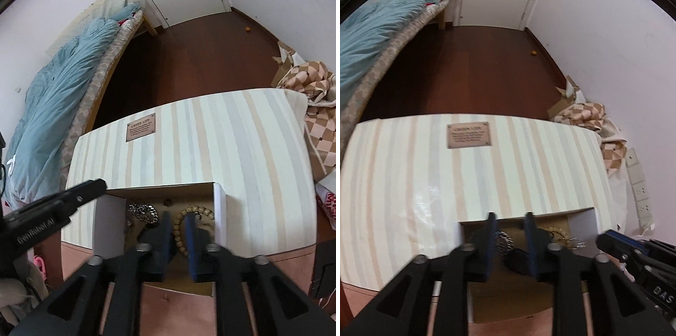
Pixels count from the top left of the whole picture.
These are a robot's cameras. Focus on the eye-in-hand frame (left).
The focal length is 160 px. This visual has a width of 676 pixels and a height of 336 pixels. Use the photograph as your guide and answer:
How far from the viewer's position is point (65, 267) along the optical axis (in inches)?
12.58

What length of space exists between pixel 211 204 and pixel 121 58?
2.147 metres

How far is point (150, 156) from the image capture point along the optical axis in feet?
0.956

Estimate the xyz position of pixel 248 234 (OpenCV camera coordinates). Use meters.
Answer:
(0.106, 0.088, 0.178)

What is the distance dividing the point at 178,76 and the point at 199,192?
1.078 metres

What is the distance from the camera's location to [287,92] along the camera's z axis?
0.217 metres

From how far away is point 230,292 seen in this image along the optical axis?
4.5 cm

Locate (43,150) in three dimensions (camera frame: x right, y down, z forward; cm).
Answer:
(-40.0, -6.1, 39.6)

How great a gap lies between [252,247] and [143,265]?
168mm

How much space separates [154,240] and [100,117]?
1.405 metres

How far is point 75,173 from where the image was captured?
1.315ft

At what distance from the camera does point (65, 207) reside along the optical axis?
103mm

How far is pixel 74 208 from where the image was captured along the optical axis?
11.8 centimetres

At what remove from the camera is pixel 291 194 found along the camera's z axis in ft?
0.547

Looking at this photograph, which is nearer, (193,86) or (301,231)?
(301,231)

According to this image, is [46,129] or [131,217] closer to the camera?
[131,217]

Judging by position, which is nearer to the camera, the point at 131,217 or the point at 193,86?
the point at 131,217
